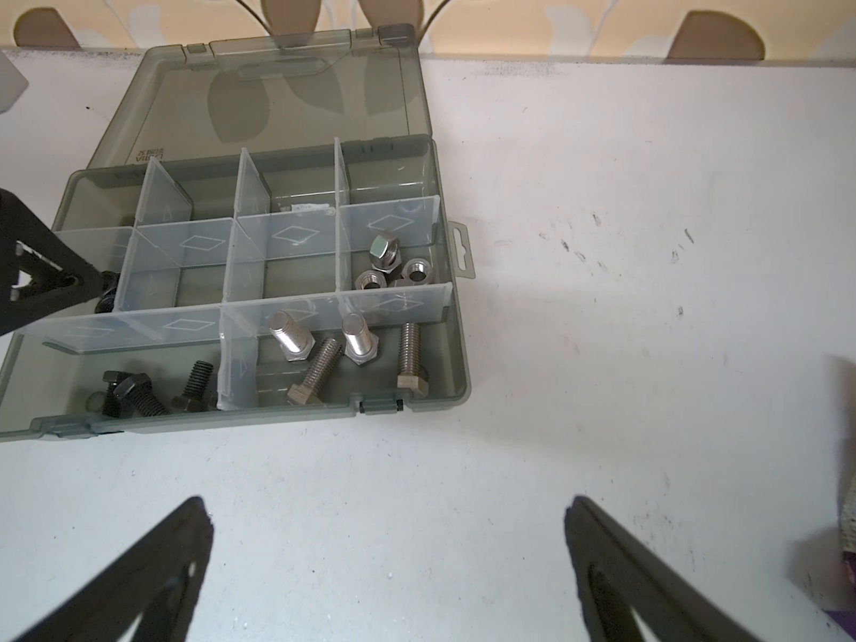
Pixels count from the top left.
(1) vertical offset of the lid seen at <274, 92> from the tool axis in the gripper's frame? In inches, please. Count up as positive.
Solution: 4.7
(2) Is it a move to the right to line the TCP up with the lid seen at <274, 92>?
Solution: No.
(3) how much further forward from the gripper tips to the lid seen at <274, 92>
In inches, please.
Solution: 15.4
